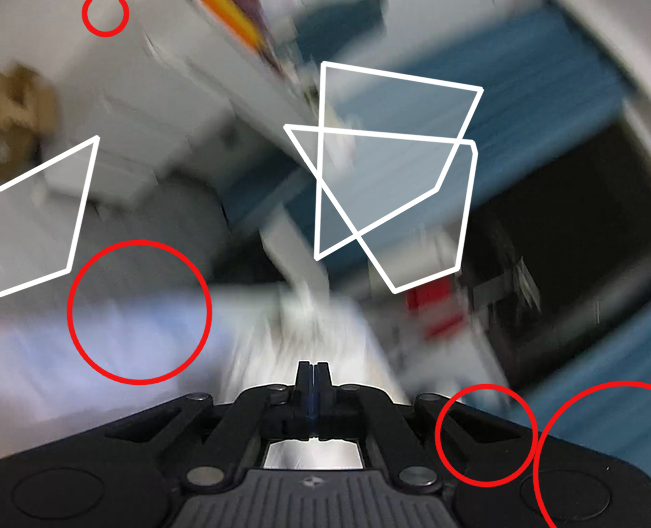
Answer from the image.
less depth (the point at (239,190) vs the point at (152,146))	point at (152,146)
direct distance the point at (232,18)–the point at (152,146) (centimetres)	49
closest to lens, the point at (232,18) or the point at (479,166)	point at (232,18)
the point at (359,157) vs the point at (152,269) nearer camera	point at (152,269)
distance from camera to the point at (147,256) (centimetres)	137
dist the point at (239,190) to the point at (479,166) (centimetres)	141
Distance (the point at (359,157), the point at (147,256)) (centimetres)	129
